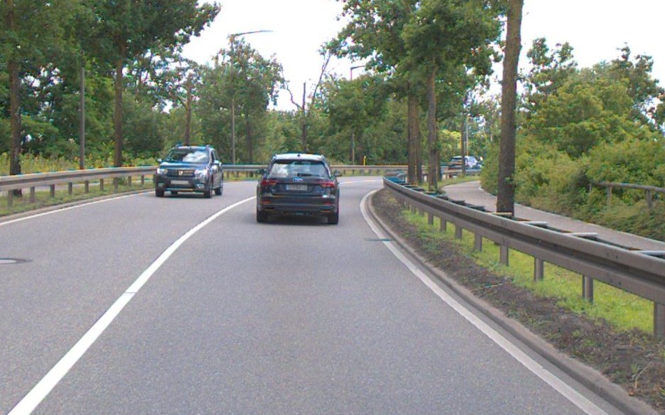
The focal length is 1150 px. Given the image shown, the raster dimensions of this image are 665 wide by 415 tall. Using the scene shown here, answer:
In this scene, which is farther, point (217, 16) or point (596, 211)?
point (217, 16)

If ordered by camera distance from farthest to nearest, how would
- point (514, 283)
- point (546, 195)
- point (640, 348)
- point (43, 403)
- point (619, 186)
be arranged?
point (546, 195)
point (619, 186)
point (514, 283)
point (640, 348)
point (43, 403)

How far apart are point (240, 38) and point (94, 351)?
5779cm

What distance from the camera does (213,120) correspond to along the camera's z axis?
78138 mm

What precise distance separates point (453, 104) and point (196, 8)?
620 inches

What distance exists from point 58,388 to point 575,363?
3.62 meters

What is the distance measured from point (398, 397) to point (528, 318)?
327 cm

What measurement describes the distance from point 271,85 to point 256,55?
79.2 inches

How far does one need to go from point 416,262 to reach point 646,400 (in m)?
9.70

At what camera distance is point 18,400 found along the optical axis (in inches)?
283

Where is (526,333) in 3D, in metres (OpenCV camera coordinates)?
(1.63, 1.01, 9.79)

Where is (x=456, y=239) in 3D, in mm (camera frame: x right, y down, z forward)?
(2077, 511, 19490)

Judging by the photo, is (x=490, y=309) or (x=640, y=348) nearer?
(x=640, y=348)

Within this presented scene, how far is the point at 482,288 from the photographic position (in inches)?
499

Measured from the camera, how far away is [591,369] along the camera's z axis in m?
8.21

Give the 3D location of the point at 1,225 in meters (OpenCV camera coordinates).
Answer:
(-6.32, 0.33, 21.98)

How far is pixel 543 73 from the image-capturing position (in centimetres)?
5206

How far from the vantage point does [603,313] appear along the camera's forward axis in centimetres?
1024

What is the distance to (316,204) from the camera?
2345cm

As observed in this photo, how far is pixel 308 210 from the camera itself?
23541 millimetres

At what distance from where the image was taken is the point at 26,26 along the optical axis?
97.5 ft

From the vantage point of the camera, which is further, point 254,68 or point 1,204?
point 254,68

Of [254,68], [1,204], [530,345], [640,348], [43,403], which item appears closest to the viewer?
[43,403]
